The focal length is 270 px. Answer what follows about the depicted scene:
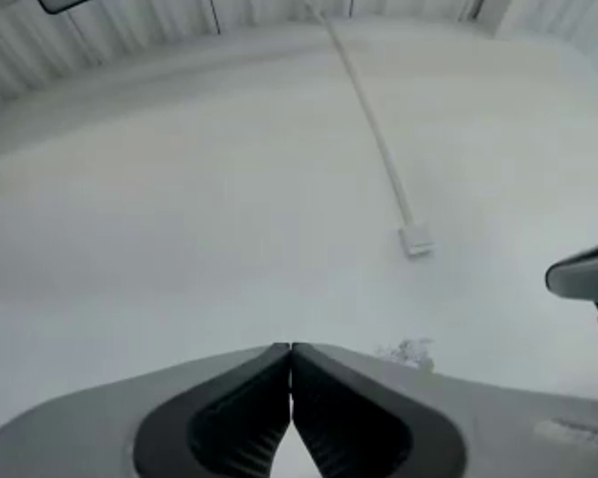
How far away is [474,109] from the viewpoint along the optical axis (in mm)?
998

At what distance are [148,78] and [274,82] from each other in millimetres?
668

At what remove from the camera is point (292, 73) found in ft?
3.547

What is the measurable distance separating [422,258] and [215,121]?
3.023 ft

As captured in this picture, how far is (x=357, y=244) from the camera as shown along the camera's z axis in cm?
83.3

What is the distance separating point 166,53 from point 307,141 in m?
1.008

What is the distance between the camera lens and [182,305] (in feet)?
2.595

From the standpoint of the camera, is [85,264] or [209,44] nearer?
[85,264]

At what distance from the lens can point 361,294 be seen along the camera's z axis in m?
0.786

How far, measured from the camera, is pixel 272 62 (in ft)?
3.640

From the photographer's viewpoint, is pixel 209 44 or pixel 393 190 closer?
pixel 393 190

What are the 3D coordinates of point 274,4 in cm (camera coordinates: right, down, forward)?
(-12.4, -120.5, 110.5)

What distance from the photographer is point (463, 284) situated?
2.561 feet

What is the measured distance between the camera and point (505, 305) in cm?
75.1

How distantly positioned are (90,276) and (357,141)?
1.081 m

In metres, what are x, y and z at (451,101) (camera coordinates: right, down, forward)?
(0.672, -0.587, 1.009)

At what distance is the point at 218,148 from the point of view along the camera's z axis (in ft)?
3.154

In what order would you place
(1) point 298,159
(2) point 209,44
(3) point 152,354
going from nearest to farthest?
(3) point 152,354
(1) point 298,159
(2) point 209,44

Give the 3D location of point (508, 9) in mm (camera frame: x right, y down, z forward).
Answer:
(1206, -1256, 990)

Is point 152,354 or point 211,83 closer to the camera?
point 152,354

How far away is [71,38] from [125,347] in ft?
5.157

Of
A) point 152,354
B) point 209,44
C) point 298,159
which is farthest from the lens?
point 209,44

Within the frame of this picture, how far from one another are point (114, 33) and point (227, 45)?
641 mm
